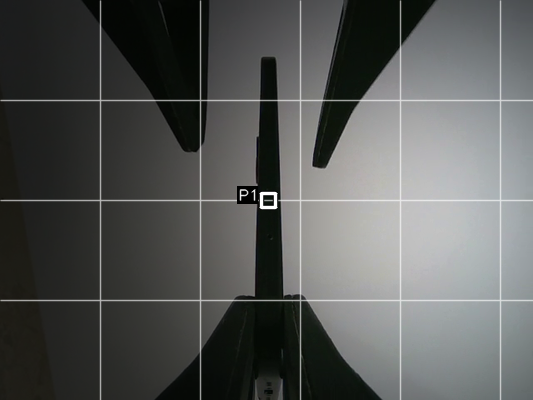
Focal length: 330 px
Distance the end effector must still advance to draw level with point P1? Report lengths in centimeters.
2.1

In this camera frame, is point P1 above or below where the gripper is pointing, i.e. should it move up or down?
up

